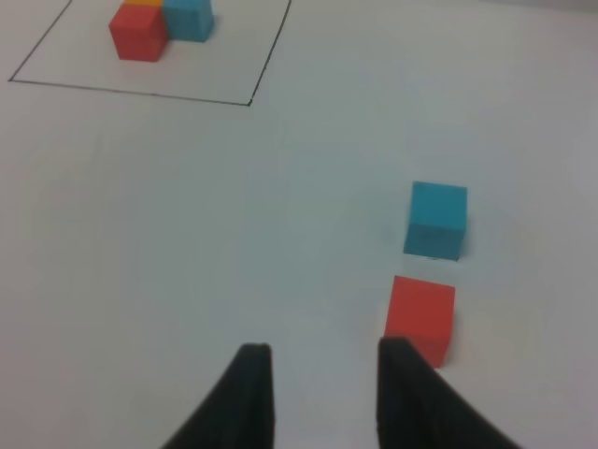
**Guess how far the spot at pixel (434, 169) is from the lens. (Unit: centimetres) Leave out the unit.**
48.2

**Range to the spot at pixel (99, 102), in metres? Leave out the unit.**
0.547

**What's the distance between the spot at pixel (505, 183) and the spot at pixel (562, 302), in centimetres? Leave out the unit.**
11.5

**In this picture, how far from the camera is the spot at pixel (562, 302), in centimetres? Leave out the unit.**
39.8

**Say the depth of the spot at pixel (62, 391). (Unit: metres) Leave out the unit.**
0.366

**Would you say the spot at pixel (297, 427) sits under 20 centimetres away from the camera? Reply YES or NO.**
NO

